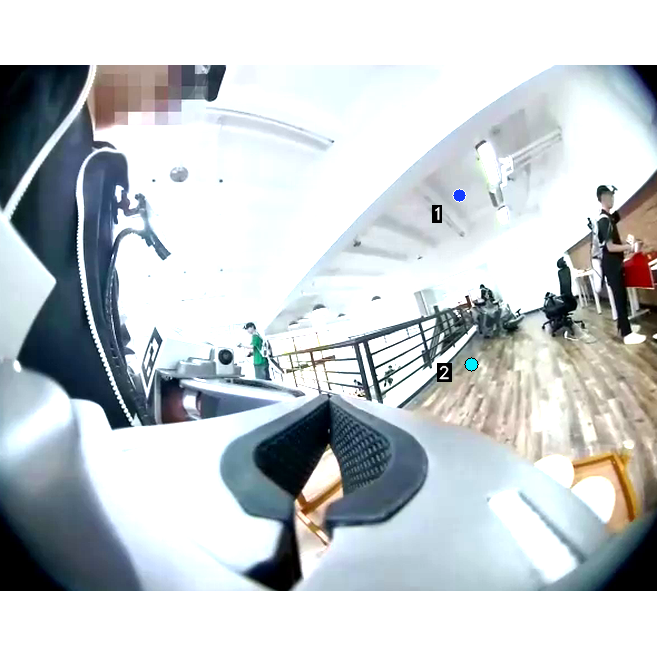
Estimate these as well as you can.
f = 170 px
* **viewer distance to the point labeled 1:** 257 centimetres
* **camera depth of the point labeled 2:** 232 centimetres
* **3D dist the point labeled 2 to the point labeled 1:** 374 centimetres
